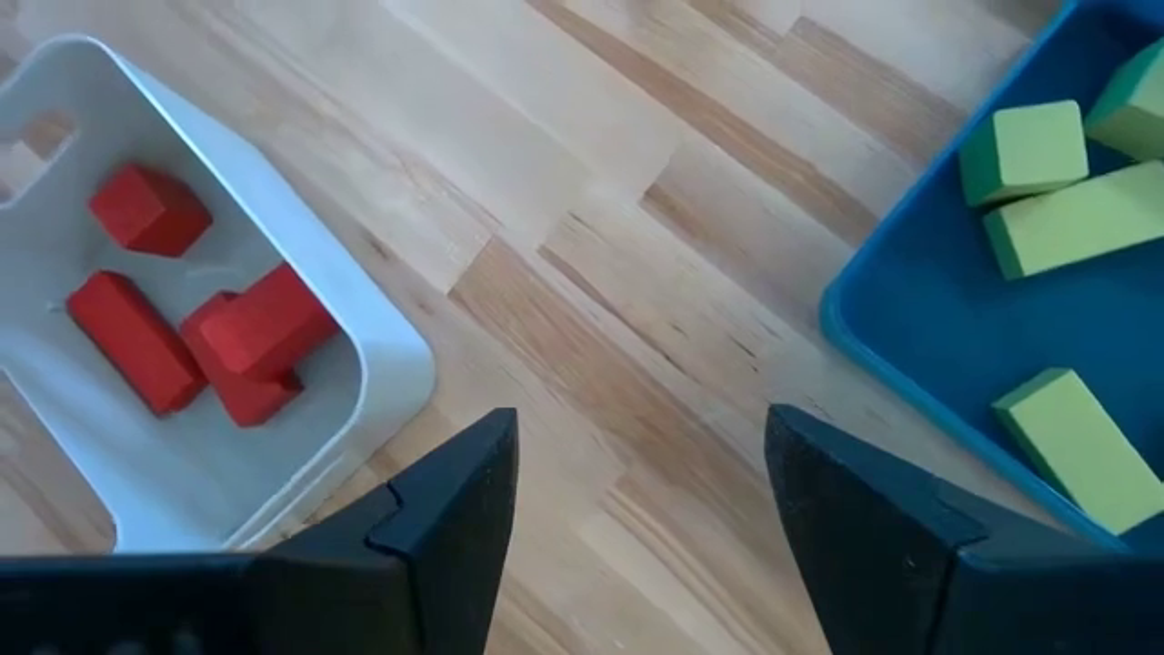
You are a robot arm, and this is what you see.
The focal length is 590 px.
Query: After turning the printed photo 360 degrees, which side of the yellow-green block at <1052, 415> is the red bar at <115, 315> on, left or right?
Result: left
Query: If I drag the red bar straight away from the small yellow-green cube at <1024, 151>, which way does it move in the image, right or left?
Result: left
